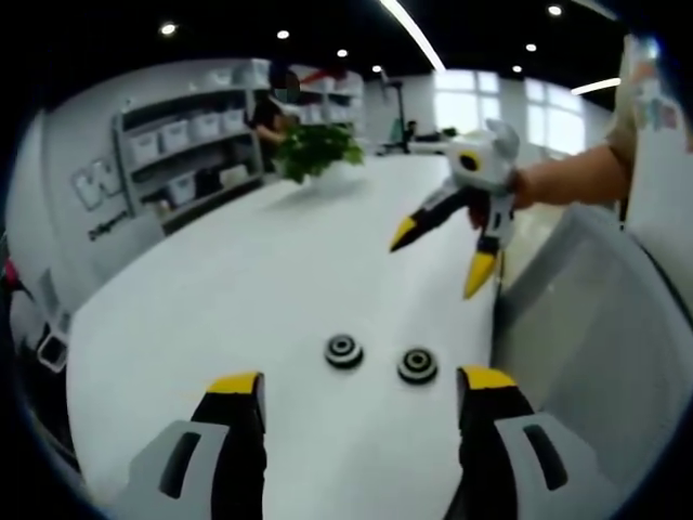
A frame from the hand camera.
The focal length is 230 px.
[request] Which is further off, the spot at x=252, y=252 or the spot at x=199, y=399? Answer in a sentence.
[reply] The farther one is the spot at x=252, y=252.
[request] Range to the spot at x=318, y=131? Roughly is fine. Answer in a sentence.
[reply] The depth is 73 cm.
[request] Which of the two, the spot at x=511, y=368 or the spot at x=205, y=259, is further from the camera? Answer in a sentence.
[reply] My answer is the spot at x=205, y=259.
[request] checking depth order, the spot at x=433, y=87 or the spot at x=510, y=327 nearer the camera? Answer in a sentence.
[reply] The nearer one is the spot at x=510, y=327.
